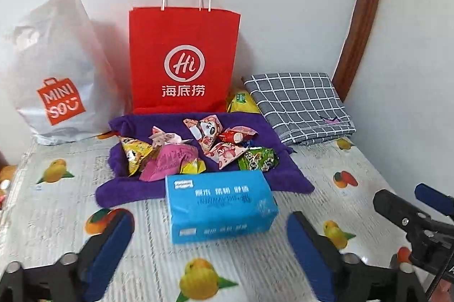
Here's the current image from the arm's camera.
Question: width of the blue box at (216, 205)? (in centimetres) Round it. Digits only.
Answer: 10

